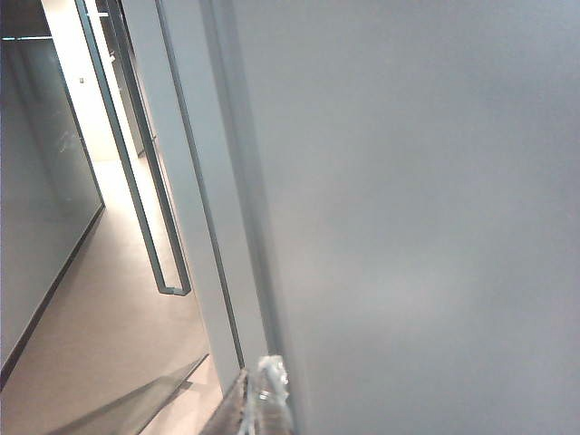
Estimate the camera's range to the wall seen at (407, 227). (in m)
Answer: Estimated at 0.241 m.
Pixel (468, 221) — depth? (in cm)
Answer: About 22.7 cm from the camera.
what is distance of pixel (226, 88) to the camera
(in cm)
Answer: Its depth is about 24.9 cm.
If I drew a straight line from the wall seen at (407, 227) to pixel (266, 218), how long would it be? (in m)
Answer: Close to 0.090 m.
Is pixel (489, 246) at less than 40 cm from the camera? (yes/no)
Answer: yes
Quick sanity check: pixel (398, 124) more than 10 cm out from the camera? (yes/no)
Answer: yes
